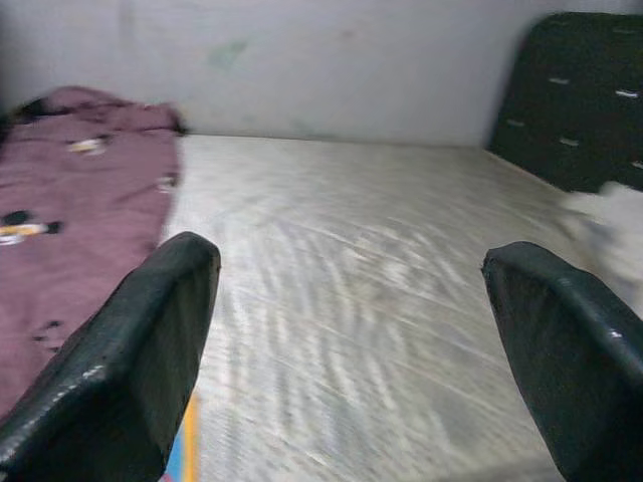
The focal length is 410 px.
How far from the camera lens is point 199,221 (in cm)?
90.1

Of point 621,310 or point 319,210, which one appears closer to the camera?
point 621,310

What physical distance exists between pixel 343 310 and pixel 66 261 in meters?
0.477

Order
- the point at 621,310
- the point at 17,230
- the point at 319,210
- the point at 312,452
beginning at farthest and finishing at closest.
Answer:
1. the point at 319,210
2. the point at 17,230
3. the point at 312,452
4. the point at 621,310

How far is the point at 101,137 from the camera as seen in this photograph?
1.144m

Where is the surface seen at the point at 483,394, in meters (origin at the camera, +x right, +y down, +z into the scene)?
(0.227, 0.221, 0.566)

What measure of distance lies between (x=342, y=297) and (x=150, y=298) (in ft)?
2.175

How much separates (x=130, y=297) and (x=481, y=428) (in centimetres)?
56.0

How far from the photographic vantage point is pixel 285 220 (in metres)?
0.945

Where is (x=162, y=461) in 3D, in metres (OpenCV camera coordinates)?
(-0.029, 0.041, 0.074)

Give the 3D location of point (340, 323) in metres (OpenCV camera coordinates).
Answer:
(0.031, 0.142, 0.660)

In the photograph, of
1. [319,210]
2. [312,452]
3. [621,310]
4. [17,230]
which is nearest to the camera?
[621,310]

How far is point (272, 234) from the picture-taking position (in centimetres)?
88.5

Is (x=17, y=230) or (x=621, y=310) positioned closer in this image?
(x=621, y=310)

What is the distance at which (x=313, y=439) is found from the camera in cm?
47.9

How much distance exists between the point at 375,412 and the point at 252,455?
162mm

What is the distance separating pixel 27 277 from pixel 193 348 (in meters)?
0.711

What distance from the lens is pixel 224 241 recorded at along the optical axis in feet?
2.759

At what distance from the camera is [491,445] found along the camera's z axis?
49.8 cm

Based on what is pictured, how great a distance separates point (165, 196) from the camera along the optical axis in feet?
3.122

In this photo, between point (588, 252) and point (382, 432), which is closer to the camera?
point (382, 432)

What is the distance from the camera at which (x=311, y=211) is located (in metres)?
1.001

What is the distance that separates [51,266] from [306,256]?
44.6 centimetres
